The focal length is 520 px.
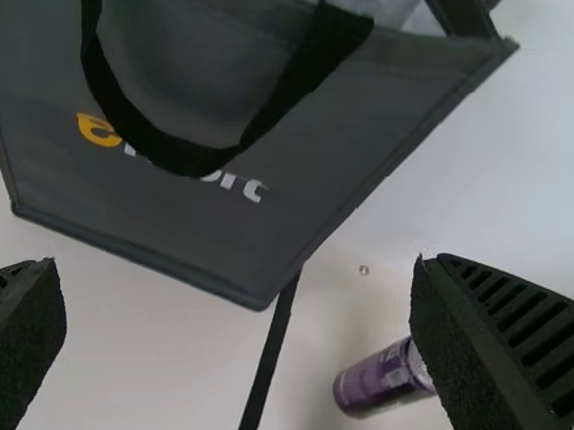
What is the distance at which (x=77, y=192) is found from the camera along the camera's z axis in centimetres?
46.5

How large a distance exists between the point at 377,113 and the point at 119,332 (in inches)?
13.71

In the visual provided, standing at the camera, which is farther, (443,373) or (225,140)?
(225,140)

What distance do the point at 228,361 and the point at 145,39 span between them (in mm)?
359

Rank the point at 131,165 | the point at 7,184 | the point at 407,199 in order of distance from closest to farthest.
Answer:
the point at 131,165, the point at 7,184, the point at 407,199

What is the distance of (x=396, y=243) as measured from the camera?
24.82 inches

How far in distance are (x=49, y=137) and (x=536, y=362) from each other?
0.403 m

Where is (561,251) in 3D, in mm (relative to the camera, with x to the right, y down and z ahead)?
(301, 40, 566)

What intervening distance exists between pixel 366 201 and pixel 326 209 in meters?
0.185

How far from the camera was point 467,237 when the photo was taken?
0.590 m

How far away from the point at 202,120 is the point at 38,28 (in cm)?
11.2

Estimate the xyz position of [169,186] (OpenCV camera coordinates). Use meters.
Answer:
(-0.097, -0.023, 0.424)

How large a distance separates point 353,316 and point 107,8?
45.5cm

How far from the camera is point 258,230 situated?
1.484 ft

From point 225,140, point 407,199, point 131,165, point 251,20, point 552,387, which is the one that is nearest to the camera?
point 552,387

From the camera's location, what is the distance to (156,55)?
0.921 ft

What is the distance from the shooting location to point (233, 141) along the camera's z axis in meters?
0.328

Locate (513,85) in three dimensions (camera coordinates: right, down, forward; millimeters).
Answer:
(184, -105, 426)

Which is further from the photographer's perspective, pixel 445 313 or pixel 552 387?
pixel 445 313

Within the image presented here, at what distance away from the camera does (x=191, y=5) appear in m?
0.248

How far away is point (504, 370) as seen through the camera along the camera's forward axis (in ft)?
0.252

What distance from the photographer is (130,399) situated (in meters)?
0.481

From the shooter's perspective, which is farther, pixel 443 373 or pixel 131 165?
pixel 131 165
